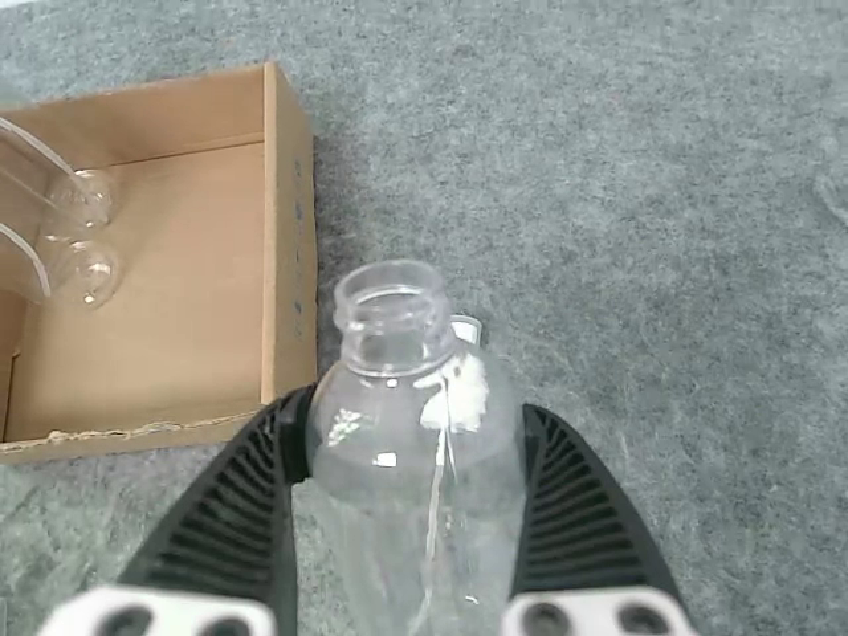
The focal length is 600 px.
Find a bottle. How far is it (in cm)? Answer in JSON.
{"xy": [416, 427], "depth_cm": 11.7}
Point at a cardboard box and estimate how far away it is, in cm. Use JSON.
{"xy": [204, 334], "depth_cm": 29.1}
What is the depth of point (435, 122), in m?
0.32
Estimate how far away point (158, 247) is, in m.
0.31
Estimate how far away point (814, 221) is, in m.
0.27
